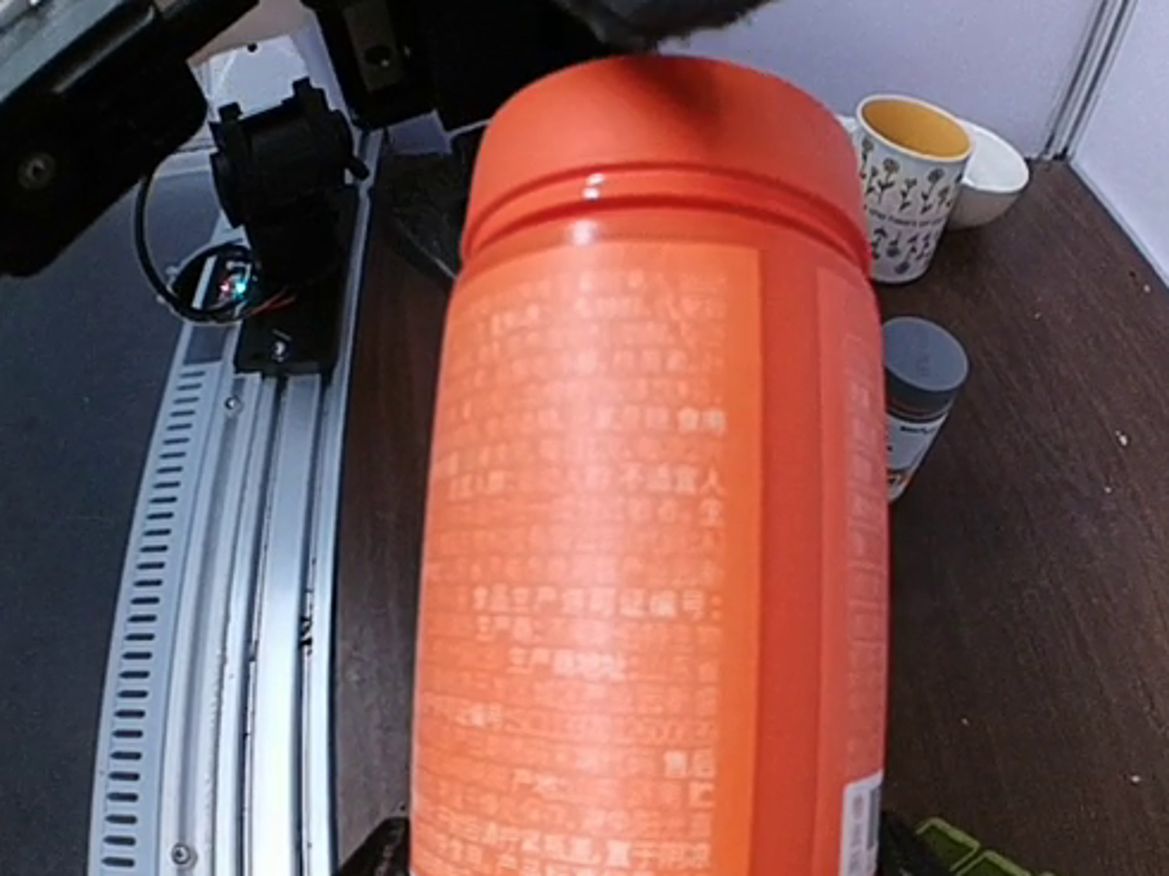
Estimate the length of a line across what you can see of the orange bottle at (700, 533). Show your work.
Physical size ≈ 4.5 cm
Endpoints: (428, 525), (885, 539)
Size in the image = √((885 - 428)² + (539 - 525)²) = 457 px
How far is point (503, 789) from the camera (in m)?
0.064
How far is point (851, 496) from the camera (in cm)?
7.4
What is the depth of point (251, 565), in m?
0.404
